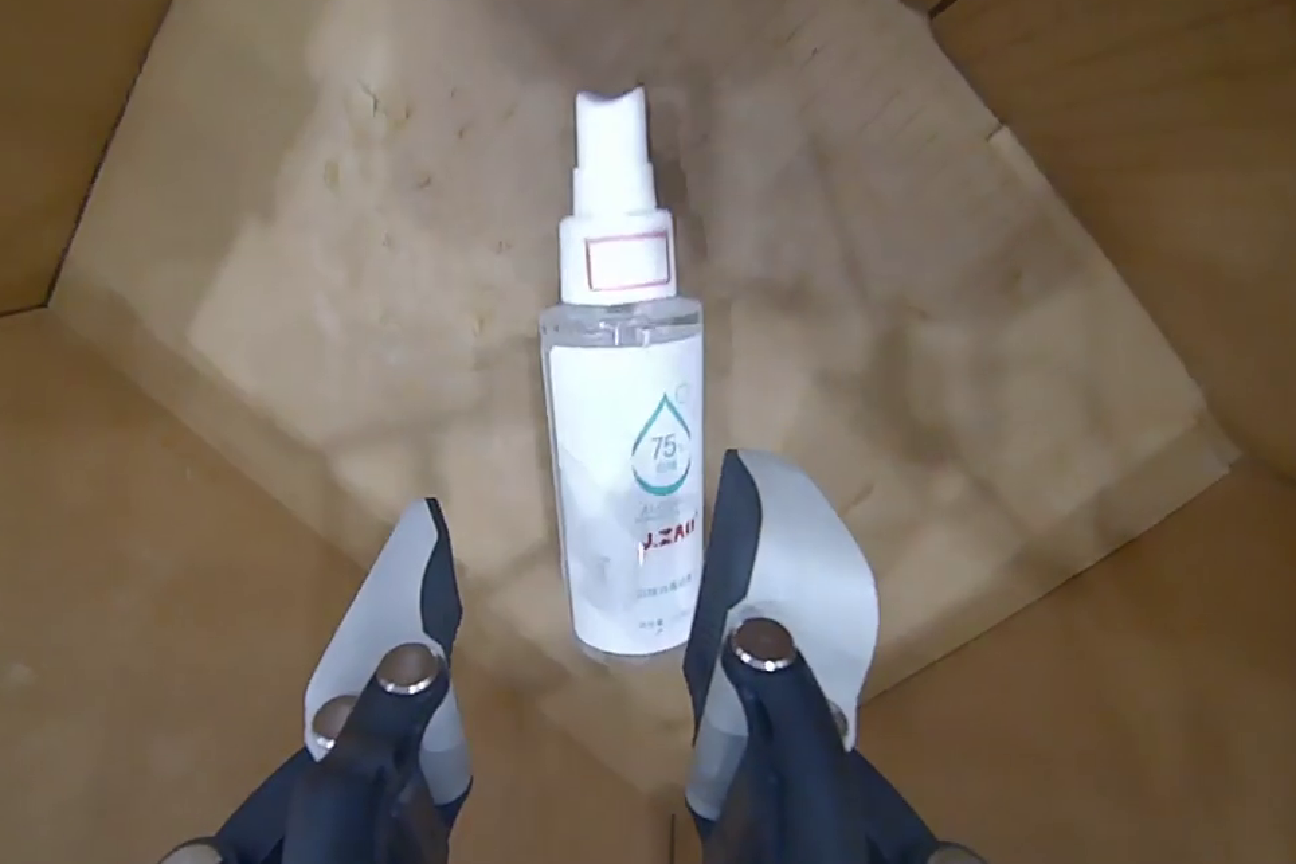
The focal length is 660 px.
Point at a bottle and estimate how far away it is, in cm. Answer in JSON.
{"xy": [619, 348], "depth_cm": 14.8}
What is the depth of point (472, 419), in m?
0.200
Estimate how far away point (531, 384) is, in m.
0.192
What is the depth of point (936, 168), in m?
0.155
